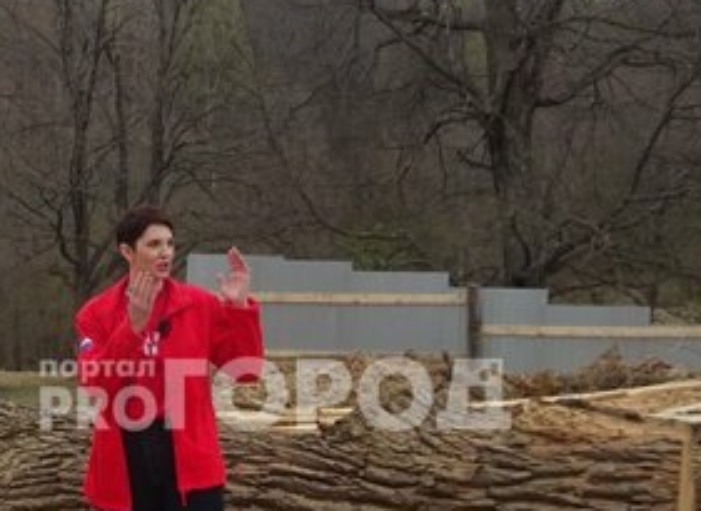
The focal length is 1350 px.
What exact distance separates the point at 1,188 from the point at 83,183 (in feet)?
6.49

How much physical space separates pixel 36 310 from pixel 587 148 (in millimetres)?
12201

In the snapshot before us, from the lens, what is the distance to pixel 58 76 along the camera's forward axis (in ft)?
86.5

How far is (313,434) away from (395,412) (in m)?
0.84

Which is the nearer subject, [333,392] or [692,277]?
[333,392]

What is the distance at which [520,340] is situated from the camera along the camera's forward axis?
55.6 feet

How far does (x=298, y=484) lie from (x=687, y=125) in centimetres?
1859

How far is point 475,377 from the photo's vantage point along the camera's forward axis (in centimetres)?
1082

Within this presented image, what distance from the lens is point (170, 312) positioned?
4.57m

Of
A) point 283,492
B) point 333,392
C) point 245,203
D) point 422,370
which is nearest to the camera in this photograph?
point 283,492

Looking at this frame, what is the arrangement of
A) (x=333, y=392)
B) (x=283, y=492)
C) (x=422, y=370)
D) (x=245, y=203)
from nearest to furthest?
(x=283, y=492) → (x=333, y=392) → (x=422, y=370) → (x=245, y=203)

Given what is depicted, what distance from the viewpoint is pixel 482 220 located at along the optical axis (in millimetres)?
25112

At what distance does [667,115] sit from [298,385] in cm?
1290

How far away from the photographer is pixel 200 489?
4.45m

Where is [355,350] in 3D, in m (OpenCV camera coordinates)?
(0.06, 1.17, 16.59)

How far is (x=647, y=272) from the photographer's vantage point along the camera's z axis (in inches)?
872

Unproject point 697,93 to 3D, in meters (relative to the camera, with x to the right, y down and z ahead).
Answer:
(5.68, -2.64, 22.64)

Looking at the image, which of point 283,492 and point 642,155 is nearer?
point 283,492

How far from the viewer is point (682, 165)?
22462 millimetres

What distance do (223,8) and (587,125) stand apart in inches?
332

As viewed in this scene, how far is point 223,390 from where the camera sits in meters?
8.06

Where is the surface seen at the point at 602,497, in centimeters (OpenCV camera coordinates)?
(95, 92, 510)
